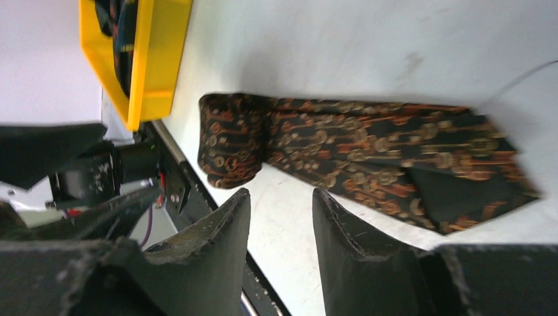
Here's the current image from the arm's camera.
**How far should I advance the hand so its fingertips are level with the yellow plastic bin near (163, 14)?**
That'd be 242 mm.

**Please report the left/right offset of the yellow plastic bin from the gripper.**
It comes to 131 mm to the left.

